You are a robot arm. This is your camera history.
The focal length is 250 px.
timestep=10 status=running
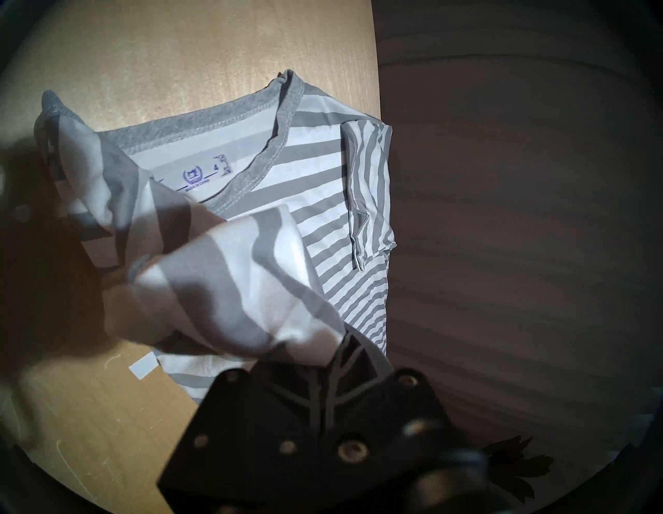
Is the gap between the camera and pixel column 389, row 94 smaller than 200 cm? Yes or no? Yes
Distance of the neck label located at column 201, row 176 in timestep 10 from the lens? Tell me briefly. 16.3 cm from the camera.
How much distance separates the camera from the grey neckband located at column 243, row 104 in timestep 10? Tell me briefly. Somewhere near 17.3 cm.
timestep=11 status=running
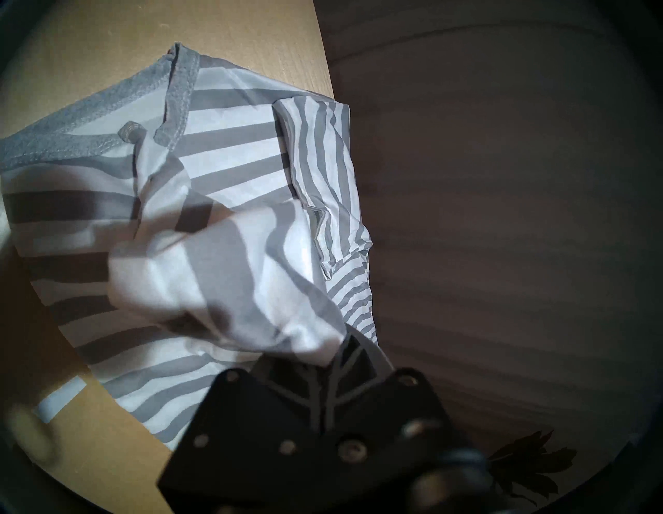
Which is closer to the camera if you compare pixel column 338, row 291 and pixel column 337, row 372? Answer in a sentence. Pixel column 337, row 372 is in front.
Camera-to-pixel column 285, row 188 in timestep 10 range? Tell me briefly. 22.6 cm or so.
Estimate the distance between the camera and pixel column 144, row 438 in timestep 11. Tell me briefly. 15.6 cm.
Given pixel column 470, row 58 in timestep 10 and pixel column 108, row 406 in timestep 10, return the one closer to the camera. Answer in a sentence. It's pixel column 108, row 406 in timestep 10.
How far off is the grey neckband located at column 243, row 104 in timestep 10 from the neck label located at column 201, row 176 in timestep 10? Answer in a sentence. They're about 6.3 cm apart.
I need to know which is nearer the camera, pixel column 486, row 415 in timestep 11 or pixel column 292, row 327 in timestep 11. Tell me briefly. Pixel column 292, row 327 in timestep 11, it seems.
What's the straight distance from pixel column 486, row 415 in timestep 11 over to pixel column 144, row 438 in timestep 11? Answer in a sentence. It's about 154.4 cm.
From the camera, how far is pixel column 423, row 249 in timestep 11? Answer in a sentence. I'd say 93.1 cm.
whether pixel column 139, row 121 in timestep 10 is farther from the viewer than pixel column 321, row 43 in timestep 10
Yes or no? No
